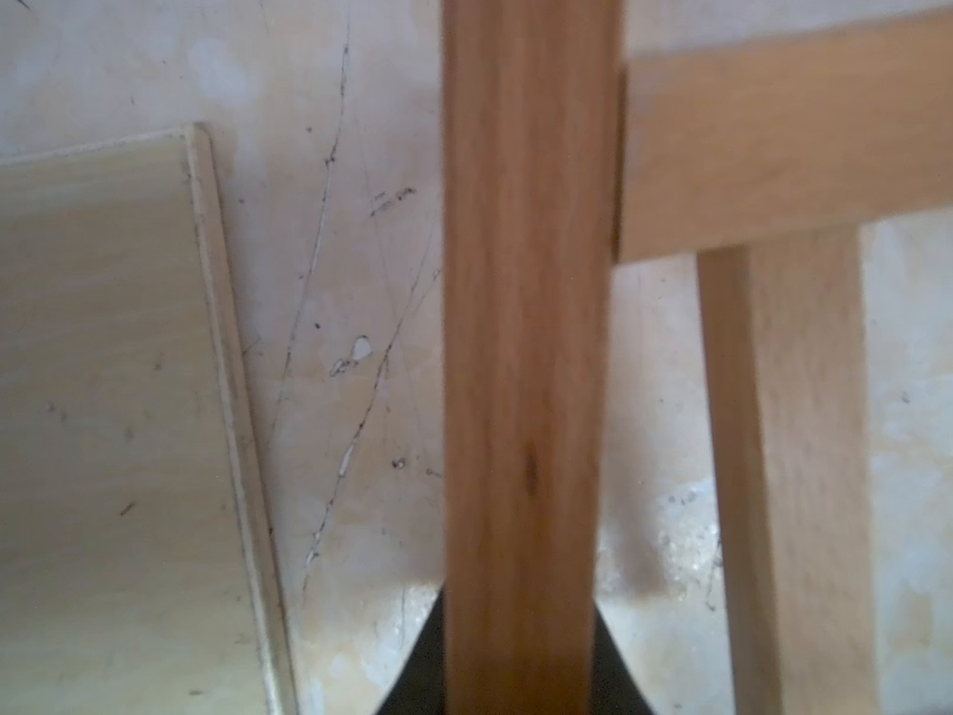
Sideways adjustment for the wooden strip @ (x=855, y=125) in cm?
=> 4.3 centimetres right
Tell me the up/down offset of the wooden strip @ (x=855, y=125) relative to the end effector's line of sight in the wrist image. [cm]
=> 8.9 centimetres up
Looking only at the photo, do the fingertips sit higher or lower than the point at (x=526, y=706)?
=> higher
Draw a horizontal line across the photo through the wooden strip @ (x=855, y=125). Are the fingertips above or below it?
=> below
